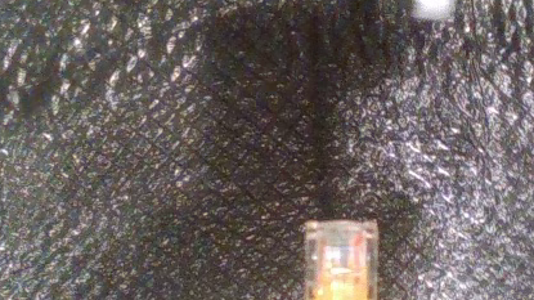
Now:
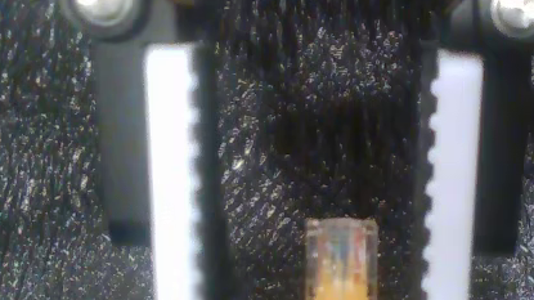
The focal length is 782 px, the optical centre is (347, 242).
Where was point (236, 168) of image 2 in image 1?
[187, 64]
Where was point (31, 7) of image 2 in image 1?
out of view
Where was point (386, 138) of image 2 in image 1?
[345, 35]
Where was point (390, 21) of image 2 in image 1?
out of view
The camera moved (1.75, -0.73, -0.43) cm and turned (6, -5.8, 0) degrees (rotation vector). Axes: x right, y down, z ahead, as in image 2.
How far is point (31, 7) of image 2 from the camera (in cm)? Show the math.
Same point in image 1: out of view, so can't triangulate
Depth by eye ~ 38.9 cm
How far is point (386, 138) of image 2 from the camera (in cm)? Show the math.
Same point in image 1: (345, 35)
Lens distortion: small
Without the rotation = (345, 35) rotated by (-6, 5.8, 0) degrees = (424, 120)
Disparity in x = 424 - 386 = 38 px
Pixels from centre = 424 - 347 = 77 px
Depth = (focal length * move right - pixels from centre * move ahead) / disparity = (782 * 1.75 - 77 * (-0.43)) / 38 = (1368.5 - (-33.11)) / 38 = 1401.61 / 38 = 36.9 cm
